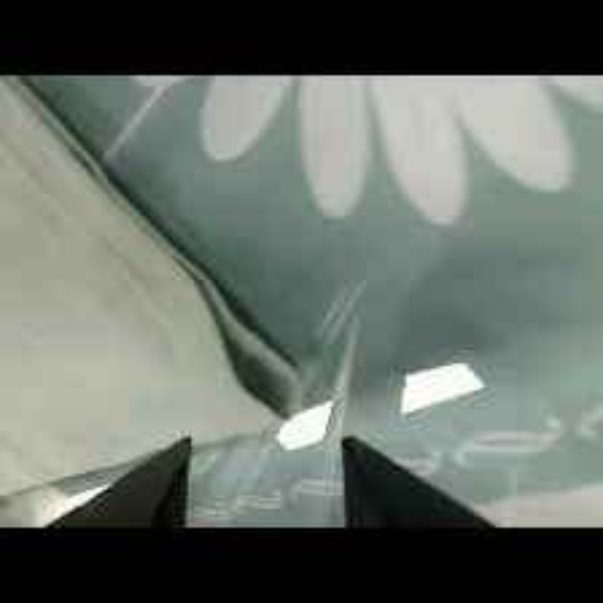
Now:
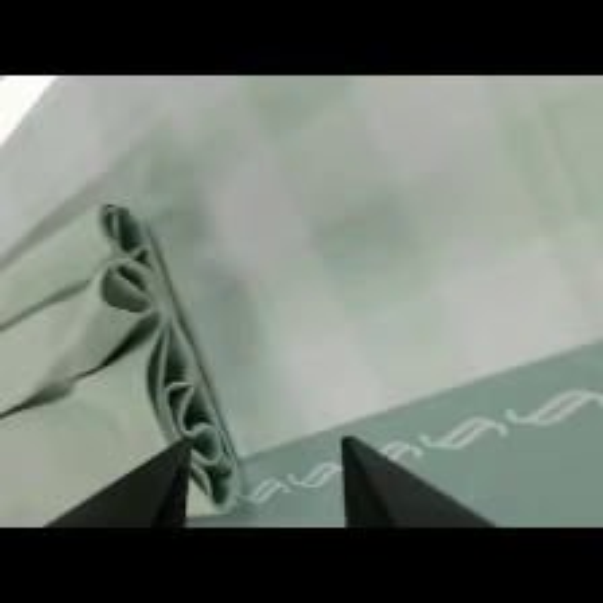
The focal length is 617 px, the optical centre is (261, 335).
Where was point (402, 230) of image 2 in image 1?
out of view
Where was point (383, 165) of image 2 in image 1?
out of view
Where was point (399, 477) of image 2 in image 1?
on the gripper
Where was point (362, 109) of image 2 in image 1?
out of view
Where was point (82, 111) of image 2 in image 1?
out of view
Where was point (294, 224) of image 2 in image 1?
out of view
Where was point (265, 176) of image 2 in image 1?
out of view
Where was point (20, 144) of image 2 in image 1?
out of view
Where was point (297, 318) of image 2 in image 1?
out of view
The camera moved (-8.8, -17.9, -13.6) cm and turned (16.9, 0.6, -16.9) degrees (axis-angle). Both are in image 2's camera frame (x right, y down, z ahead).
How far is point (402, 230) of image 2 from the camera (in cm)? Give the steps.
Match in image 1: out of view, so can't triangulate
Depth by eye ≈ 23.8 cm
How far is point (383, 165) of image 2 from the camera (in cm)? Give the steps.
Match in image 1: out of view, so can't triangulate
Depth by eye ≈ 23.5 cm
